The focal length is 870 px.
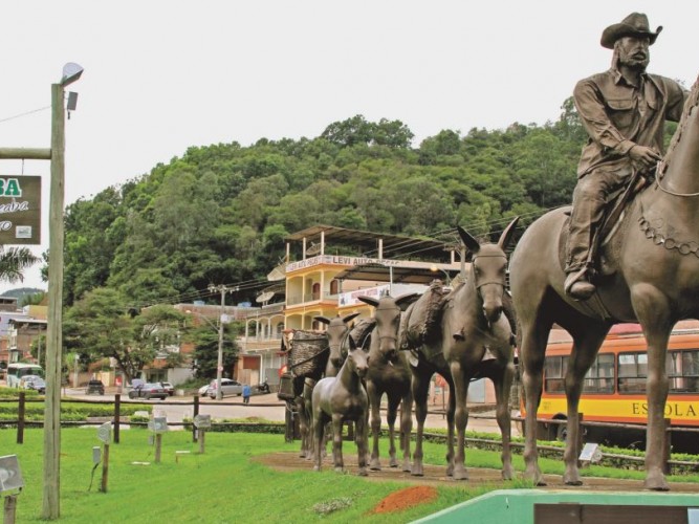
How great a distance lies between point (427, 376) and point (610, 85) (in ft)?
16.7

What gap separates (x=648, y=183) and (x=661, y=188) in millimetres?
322

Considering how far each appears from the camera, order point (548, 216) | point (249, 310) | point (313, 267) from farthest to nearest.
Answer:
point (249, 310) → point (313, 267) → point (548, 216)

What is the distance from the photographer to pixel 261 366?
66300mm

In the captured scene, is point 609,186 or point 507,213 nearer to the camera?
point 609,186

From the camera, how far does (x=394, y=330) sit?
422 inches

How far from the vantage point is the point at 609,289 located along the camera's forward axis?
6386 millimetres

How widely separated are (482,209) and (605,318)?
64.5 meters

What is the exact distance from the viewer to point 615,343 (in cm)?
2201

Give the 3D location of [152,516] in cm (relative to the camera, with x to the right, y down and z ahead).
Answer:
(-257, 332, 1134)

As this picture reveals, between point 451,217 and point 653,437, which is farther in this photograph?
point 451,217

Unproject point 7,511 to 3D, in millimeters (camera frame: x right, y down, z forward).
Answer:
(-3398, 2486, 8634)

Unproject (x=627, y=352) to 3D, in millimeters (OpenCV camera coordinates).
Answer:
(6918, 2259, 21653)

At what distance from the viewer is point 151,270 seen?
78.0 meters

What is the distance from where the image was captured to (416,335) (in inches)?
401

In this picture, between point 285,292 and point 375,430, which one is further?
point 285,292

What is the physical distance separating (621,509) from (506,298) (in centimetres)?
418

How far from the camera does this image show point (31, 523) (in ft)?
37.4

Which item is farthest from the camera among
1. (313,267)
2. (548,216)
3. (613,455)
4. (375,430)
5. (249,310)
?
(249,310)

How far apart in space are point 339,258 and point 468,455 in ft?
143

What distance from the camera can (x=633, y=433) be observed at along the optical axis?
20.3 meters

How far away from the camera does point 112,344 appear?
60501 mm

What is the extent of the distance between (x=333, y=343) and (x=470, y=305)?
4693 mm
